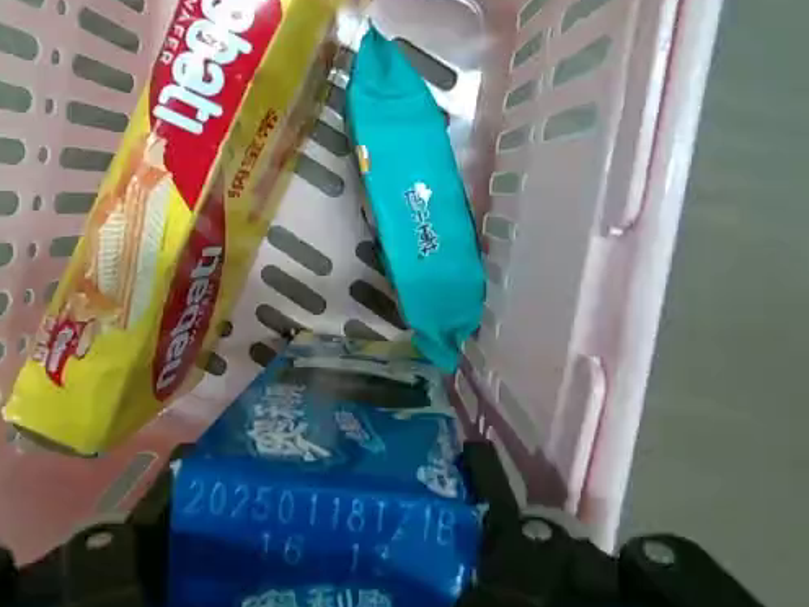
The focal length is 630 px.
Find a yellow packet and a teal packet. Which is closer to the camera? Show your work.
Yellow packet: pixel (199, 139), depth ≈ 19.2 cm
Teal packet: pixel (413, 229), depth ≈ 24.2 cm
Comparison: 19.2 < 24.2
Closer to the camera: yellow packet
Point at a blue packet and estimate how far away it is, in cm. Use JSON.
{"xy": [323, 500], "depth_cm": 11.5}
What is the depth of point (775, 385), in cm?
28.6
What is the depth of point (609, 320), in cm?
14.0
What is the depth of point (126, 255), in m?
0.20
